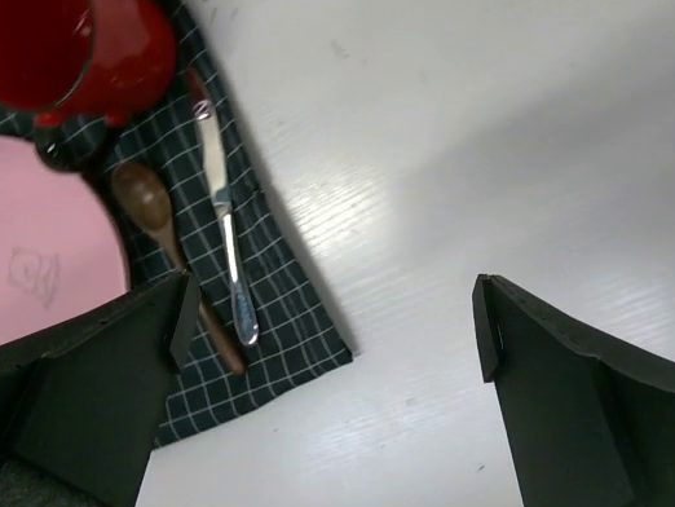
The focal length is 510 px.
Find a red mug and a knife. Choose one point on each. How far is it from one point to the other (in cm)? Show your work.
Red mug: at (54, 38), depth ~ 31.4 cm
Knife: at (204, 111), depth ~ 32.6 cm
Difference in the image plane ~ 10.1 cm
Depth difference = 32.6 - 31.4 = 1.2 cm
Total distance = sqrt(difference in the image plane**2 + depth difference**2) = sqrt(10.1**2 + 1.2**2) = 10.2 cm
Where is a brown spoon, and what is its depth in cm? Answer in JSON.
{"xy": [139, 189], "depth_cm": 33.3}
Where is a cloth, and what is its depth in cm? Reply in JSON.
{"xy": [299, 347], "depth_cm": 33.0}
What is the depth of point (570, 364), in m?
0.089
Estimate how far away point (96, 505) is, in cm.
9.9
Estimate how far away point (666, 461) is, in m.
0.062
